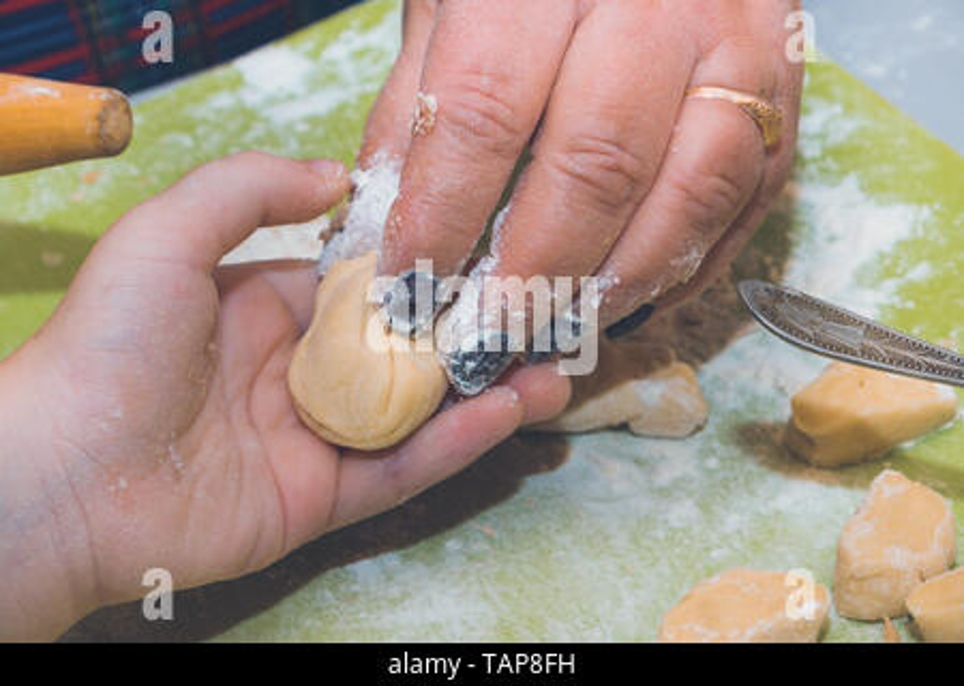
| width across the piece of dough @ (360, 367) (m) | 0.030 |
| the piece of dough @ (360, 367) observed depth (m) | 0.327 |
